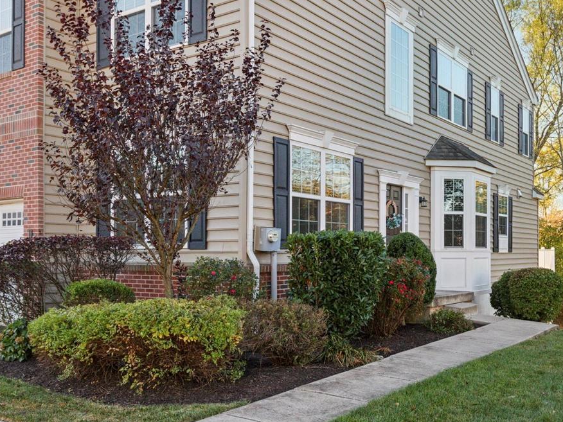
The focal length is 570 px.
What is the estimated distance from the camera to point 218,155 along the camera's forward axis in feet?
19.4

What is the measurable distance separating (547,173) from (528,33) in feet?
19.8

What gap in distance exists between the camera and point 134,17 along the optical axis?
371 inches

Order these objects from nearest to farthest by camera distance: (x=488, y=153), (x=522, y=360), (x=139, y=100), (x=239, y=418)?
(x=239, y=418) < (x=139, y=100) < (x=522, y=360) < (x=488, y=153)

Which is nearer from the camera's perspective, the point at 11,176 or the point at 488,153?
the point at 11,176

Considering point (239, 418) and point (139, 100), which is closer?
point (239, 418)

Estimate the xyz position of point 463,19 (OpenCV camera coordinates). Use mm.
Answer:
(4743, -4933, 14268)

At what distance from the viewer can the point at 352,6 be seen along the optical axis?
410 inches

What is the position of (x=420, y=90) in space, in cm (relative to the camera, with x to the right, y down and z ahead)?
(312, -267, 1231)

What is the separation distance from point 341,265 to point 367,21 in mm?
5665

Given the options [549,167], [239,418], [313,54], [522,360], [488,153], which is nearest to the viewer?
[239,418]

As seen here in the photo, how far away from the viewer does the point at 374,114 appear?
1080cm

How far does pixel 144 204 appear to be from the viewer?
602cm

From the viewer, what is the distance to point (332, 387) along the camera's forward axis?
561 centimetres

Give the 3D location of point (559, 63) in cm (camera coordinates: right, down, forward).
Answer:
(1154, -611, 2239)

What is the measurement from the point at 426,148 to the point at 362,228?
10.9ft

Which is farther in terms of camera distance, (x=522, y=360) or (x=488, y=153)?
(x=488, y=153)

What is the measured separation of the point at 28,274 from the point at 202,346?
364cm

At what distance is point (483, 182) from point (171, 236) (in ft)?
29.5

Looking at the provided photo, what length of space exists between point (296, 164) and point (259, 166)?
0.91 meters

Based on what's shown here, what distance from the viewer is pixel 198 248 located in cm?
837

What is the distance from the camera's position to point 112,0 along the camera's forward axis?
6.03 m

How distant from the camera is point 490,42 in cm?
1565
